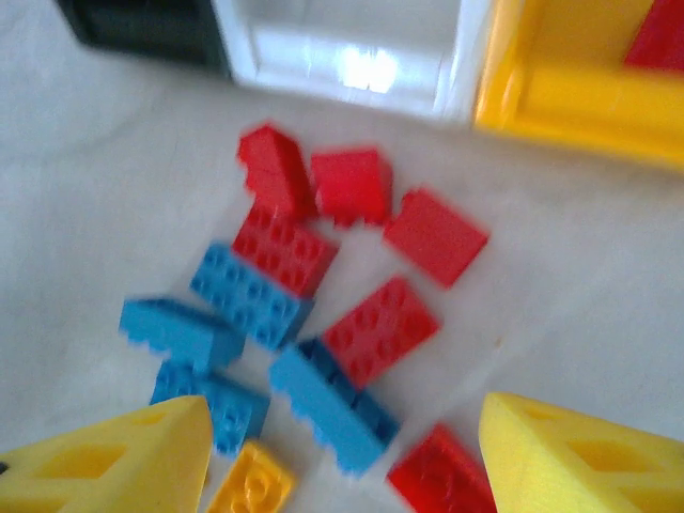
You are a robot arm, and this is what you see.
**Question:** If this photo were printed on thin paper and viewed through the back against a light, would the red brick at (657, 32) appear to the right or left of the blue brick at (332, 404)?
**Answer:** Left

**Question:** An arm moving in from the image's right side grabs the first object it reaches horizontally. Which is it, the red brick at (657, 32) or the blue brick at (332, 404)?
**Answer:** The red brick

**Question:** If each half of the frame held a separate inventory, which half's inventory, right or left, would be missing the yellow bin at (577, 87)?
**Answer:** Left

**Question:** For the yellow bin at (577, 87) to come early in a sideways sweep across the picture, which side should the sweep start on, left or right?
**Answer:** Right

